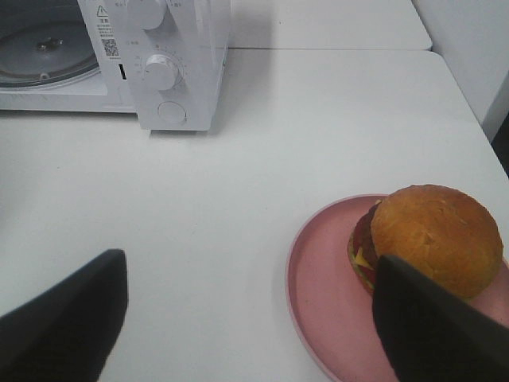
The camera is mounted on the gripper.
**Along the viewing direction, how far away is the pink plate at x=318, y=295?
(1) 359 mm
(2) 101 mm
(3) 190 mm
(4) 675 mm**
(1)

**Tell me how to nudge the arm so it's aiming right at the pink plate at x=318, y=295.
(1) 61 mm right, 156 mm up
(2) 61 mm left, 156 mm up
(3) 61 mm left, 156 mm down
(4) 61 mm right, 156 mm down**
(4)

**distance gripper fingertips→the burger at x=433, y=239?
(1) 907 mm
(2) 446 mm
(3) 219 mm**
(3)

